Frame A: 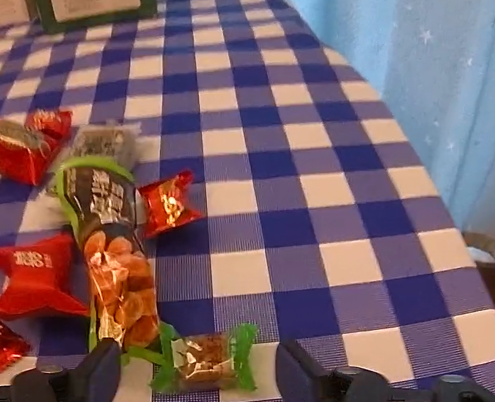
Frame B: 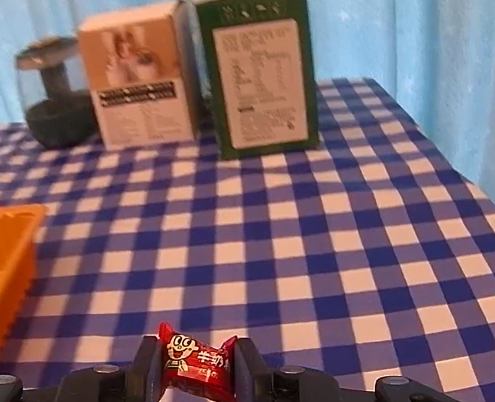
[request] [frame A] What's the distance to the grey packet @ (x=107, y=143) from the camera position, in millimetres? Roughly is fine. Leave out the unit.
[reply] 280
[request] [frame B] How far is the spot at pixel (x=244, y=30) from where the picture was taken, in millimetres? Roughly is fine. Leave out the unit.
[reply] 511
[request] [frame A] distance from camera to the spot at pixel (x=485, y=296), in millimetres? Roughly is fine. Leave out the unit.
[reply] 217
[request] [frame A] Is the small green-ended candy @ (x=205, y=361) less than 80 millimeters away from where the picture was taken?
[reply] No.
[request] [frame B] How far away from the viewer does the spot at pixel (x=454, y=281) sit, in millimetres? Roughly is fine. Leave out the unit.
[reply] 383
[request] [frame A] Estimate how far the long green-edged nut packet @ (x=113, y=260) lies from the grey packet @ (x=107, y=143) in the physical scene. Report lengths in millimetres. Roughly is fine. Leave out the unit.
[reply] 106
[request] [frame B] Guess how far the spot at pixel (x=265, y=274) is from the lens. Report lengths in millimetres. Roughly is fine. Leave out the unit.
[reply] 419
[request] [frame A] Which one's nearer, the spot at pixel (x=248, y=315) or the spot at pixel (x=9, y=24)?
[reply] spot at pixel (x=248, y=315)
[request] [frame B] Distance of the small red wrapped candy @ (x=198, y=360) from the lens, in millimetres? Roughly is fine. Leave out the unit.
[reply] 132
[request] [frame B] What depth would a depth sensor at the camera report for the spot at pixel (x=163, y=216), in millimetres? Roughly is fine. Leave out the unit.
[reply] 507
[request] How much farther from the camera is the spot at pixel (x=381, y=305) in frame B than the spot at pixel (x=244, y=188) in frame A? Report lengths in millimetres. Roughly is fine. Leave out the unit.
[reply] 94
